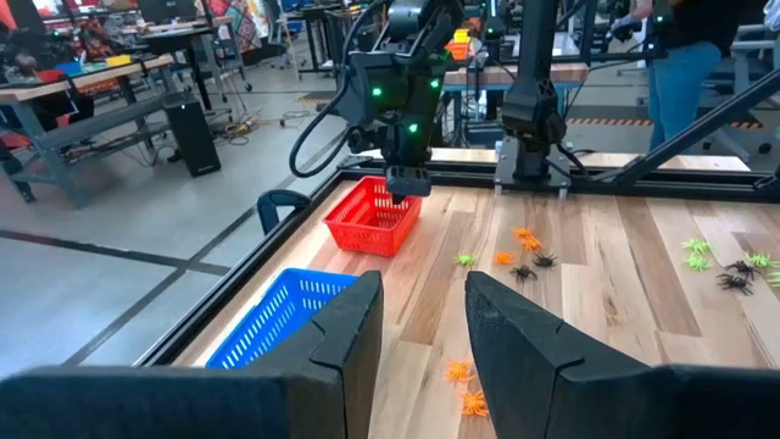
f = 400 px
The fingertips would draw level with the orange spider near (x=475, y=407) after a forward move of 182 millimetres.
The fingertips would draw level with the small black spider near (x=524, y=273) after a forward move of 360 millimetres.
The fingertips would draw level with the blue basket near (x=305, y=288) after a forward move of 321 millimetres.
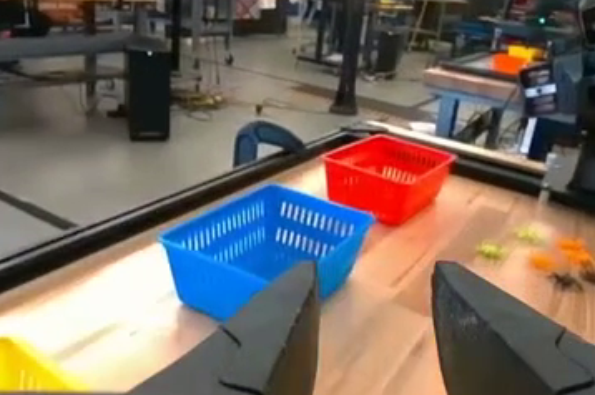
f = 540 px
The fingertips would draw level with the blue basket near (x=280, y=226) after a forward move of 372 millimetres.
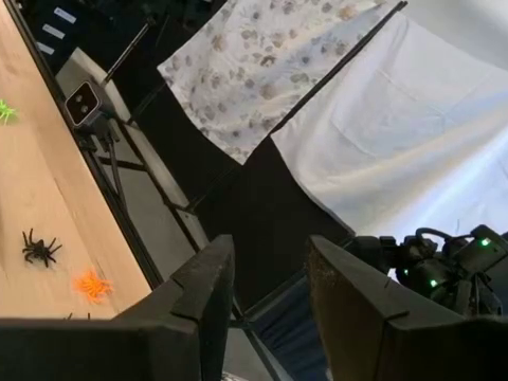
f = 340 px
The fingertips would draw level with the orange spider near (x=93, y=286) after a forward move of 140 millimetres.
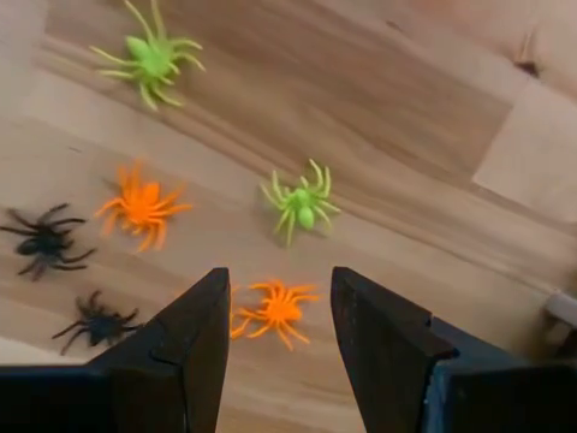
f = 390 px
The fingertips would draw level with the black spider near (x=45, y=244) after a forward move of 40 millimetres.
